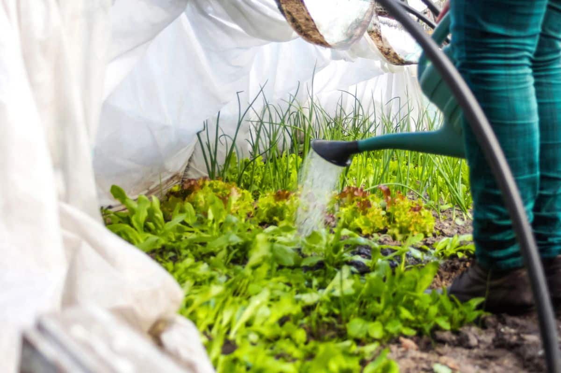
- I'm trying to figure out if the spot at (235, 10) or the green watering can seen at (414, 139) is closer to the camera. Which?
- The green watering can seen at (414, 139), it seems.
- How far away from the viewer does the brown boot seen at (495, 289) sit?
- Around 1.75 metres.
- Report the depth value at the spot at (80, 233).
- Estimated at 1.49 metres.
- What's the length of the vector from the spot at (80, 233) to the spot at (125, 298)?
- Roughly 0.20 metres.
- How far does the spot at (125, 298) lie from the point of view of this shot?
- The spot at (125, 298) sits about 1.38 metres away.
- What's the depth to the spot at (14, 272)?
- Looks like 1.35 metres.
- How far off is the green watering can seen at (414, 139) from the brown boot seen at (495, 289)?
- Straight line: 0.42 metres.
